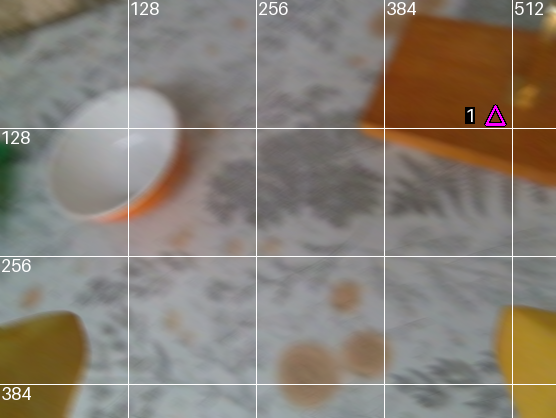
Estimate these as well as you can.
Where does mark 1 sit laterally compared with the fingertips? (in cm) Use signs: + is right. 15.2
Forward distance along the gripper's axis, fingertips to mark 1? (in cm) 21.7
